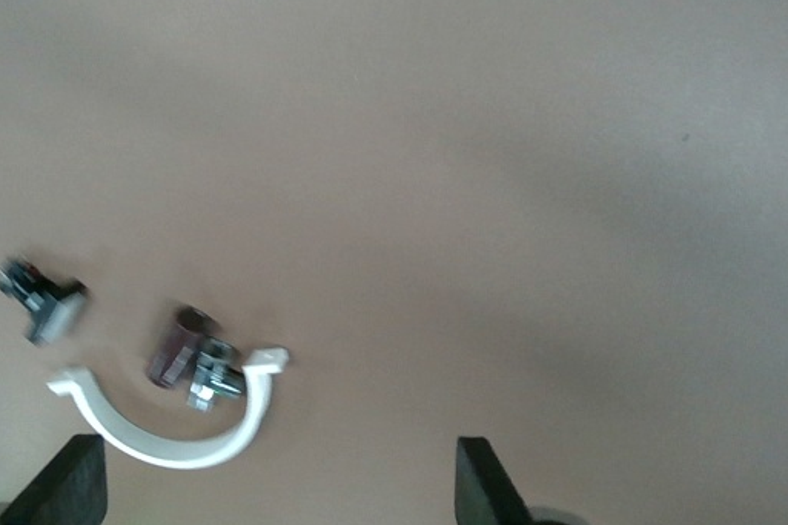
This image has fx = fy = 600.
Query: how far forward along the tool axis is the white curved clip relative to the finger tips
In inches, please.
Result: 12.3
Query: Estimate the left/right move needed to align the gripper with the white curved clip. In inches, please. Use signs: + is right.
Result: -7.4
